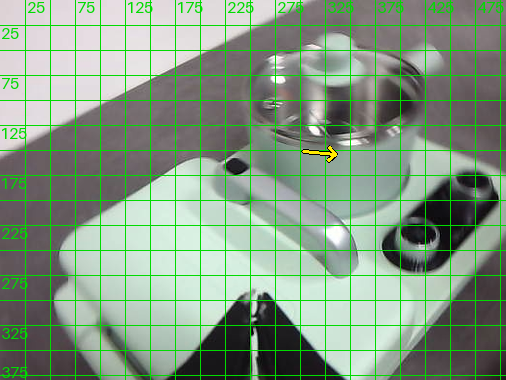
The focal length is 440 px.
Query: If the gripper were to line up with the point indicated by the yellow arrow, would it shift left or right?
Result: right
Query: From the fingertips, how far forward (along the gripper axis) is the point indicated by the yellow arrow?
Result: 23.3 cm
